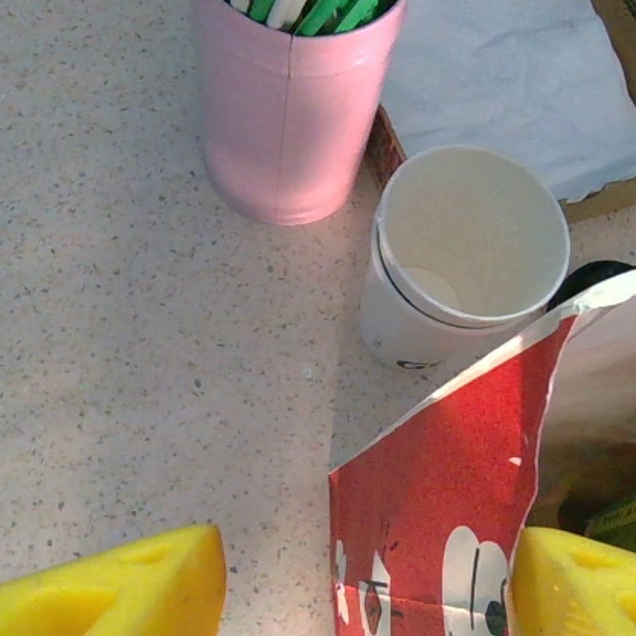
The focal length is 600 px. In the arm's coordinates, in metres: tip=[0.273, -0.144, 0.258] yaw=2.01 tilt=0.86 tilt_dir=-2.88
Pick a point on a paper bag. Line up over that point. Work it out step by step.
Paper bag: at (429, 508)
Spot straight below the gripper: (276, 565)
Error right in the picture: about 0.022 m
Error up in the picture: about 0.012 m
Picture right, in the arm's axes = (cos(yaw), sin(yaw)) = (cos(2.01), sin(2.01)) = (-0.425, 0.905)
Picture up, in the arm's axes = (-sin(yaw), cos(yaw)) = (-0.905, -0.425)
Move = error right * picture right + error up * picture up = 0.022 * (-0.425, 0.905) + 0.012 * (-0.905, -0.425) = (-0.020, 0.015) m
Target = tip + move = (0.273, -0.144) + (-0.020, 0.015) = (0.253, -0.129) m
Distance to move = sqrt((-0.020)^2 + 0.015^2) = 0.025 m
Lined up before the move (within 0.02 m)? 0.025 >= 0.02, so no
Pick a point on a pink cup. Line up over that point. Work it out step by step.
Pink cup: at (290, 101)
Spot straight below the gripper: (276, 565)
Error right in the picture: about -0.013 m (measured in the arm's xy plane; from this camera angle, the point appears right of the landing spot)
Error up in the picture: about 0.203 m
Picture right, in the arm's axes = (cos(yaw), sin(yaw)) = (cos(2.01), sin(2.01)) = (-0.425, 0.905)
Picture up, in the arm's axes = (-sin(yaw), cos(yaw)) = (-0.905, -0.425)
Move = error right * picture right + error up * picture up = -0.013 * (-0.425, 0.905) + 0.203 * (-0.905, -0.425) = (-0.178, -0.098) m
Target = tip + move = (0.273, -0.144) + (-0.178, -0.098) = (0.095, -0.242) m
Distance to move = sqrt((-0.178)^2 + (-0.098)^2) = 0.203 m
Lined up before the move (within 0.02 m)? 0.203 >= 0.02, so no
